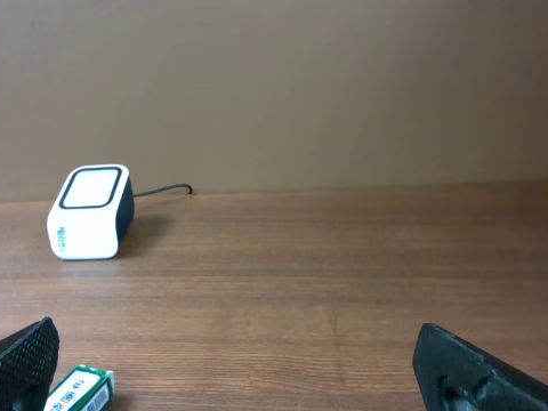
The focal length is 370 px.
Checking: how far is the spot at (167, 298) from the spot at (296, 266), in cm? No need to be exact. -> About 15 cm.
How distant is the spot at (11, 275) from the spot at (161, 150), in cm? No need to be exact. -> About 28 cm.
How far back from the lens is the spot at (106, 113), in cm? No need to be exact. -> About 56 cm.
